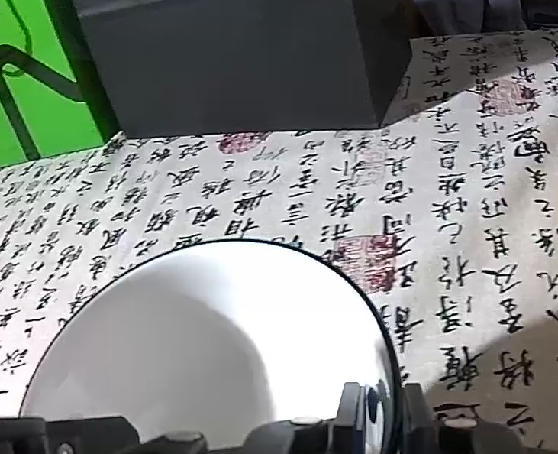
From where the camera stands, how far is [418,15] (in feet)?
3.44

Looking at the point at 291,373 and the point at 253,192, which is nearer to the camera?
the point at 291,373

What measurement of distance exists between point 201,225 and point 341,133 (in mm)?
136

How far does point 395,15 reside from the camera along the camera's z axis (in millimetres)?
466

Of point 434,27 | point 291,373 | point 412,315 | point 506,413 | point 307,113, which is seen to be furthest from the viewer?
point 434,27

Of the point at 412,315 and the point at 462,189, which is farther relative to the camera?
the point at 462,189

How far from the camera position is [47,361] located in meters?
0.16

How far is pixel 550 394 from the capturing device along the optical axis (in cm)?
23.3

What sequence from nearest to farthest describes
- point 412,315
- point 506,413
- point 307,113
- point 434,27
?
point 506,413 → point 412,315 → point 307,113 → point 434,27

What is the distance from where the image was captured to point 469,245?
1.037 ft

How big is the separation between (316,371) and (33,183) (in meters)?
0.49

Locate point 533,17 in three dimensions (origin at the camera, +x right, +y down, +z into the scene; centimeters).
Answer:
(80.9, -70.7, 164.1)

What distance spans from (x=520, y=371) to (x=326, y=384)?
0.430 feet

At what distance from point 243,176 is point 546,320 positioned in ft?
0.85

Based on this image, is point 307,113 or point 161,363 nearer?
point 161,363

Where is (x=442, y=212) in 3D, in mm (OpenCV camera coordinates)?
(102, -10, 345)

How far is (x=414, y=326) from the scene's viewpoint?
0.29m

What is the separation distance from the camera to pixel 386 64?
455 millimetres

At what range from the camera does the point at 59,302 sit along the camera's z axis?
39.6 cm

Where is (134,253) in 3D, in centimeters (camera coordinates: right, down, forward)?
(-10.7, 1.8, 41.1)

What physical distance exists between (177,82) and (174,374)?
35.6cm

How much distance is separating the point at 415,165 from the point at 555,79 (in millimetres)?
170

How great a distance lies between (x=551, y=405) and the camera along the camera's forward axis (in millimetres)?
228
